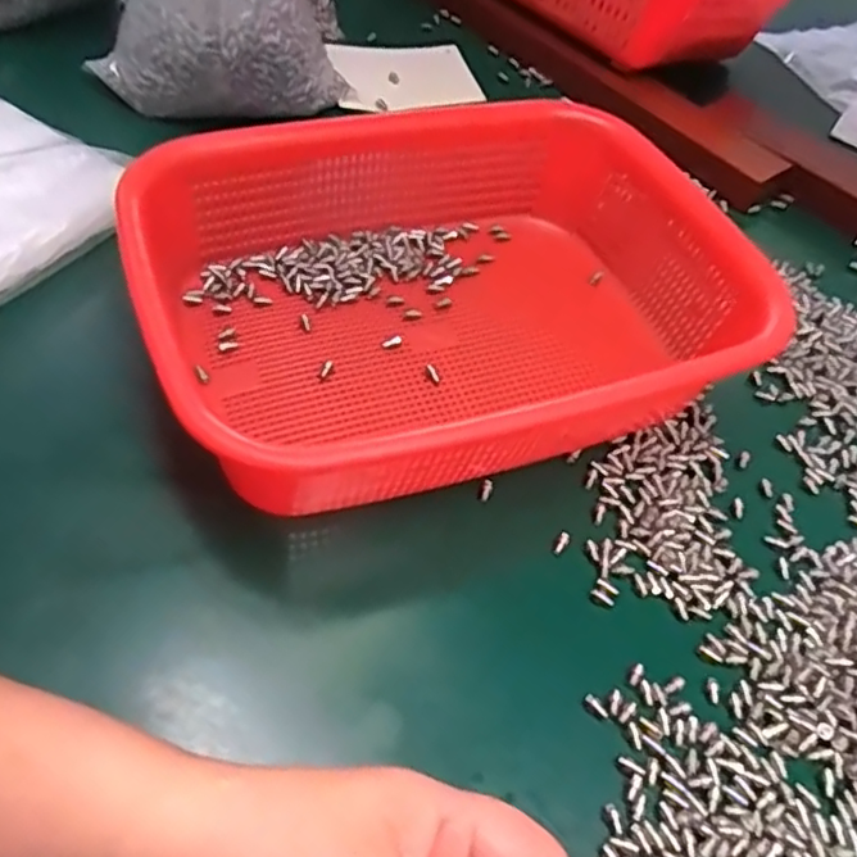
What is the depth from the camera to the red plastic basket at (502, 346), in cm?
36.5
